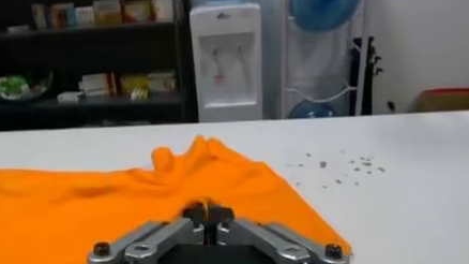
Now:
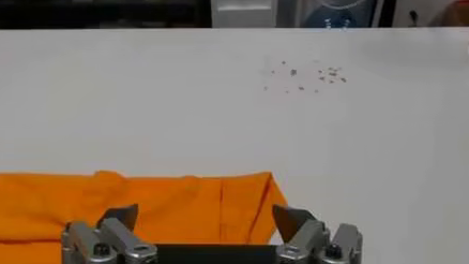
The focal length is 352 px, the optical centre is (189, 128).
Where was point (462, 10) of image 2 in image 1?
[431, 98]
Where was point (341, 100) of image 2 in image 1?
[387, 192]
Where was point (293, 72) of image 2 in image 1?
[323, 164]
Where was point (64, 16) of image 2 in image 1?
[48, 119]
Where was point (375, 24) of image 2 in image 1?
[358, 114]
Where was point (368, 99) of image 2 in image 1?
[418, 189]
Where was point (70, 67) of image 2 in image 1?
[64, 169]
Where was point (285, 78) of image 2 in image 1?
[316, 171]
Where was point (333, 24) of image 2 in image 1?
[317, 116]
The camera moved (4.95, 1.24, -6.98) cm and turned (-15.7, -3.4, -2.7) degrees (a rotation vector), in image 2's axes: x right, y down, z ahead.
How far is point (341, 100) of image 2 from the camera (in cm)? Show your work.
Same point in image 1: (387, 192)
Lens distortion: small
Without the rotation = (387, 192) rotated by (15.7, 3.4, 2.7) degrees = (411, 105)
Disparity in x = 411 - 341 = 70 px
Pixels from centre = 411 - 189 = 222 px
Depth = (focal length * move right - pixels from centre * move ahead) / disparity = (352 * 4.95 - 222 * (-6.98)) / 70 = (1742.4 - (-1549.56)) / 70 = 3291.96 / 70 = 47.0 cm
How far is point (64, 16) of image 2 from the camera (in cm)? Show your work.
Same point in image 1: (48, 119)
Lens distortion: small
Without the rotation = (48, 119) rotated by (15.7, 3.4, 2.7) degrees = (69, 14)
Disparity in x = 69 - 64 = 5 px, too small to triangulate
Depth ≈ 213.0 cm
